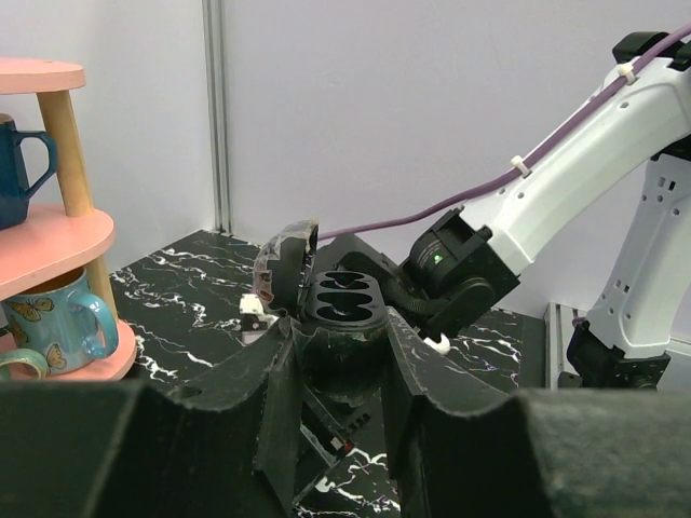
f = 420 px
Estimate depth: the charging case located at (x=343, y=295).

The depth is 135 millimetres.

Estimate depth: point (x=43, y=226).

The depth is 467 millimetres.

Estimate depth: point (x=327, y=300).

The depth is 134 millimetres.

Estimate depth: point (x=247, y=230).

The depth is 995 millimetres.

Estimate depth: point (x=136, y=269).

The depth is 777 millimetres.

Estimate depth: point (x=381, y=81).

The depth is 743 millimetres.

